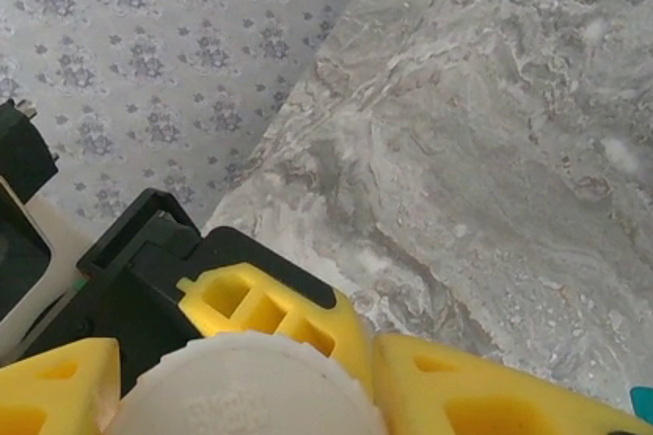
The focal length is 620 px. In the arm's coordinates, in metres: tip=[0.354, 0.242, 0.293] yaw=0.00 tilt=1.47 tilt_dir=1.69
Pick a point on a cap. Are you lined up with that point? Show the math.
Cap: at (250, 424)
Going straight down, the gripper lands at: (244, 367)
Error right in the picture ≈ 0.006 m
Error up in the picture ≈ -0.014 m
Picture right, in the arm's axes = (cos(yaw), sin(yaw)) = (cos(0.00), sin(0.00)) = (1.000, 0.000)
Picture up, in the arm's axes = (-sin(yaw), cos(yaw)) = (0.000, 1.000)
Move = error right * picture right + error up * picture up = 0.006 * (1.000, 0.000) + (-0.014) * (0.000, 1.000) = (0.006, -0.014) m
Target = tip + move = (0.354, 0.242) + (0.006, -0.014) = (0.360, 0.228) m
Distance to move = sqrt(0.006^2 + (-0.014)^2) = 0.015 m
Lined up (within 0.02 m)? 0.015 < 0.02, so yes
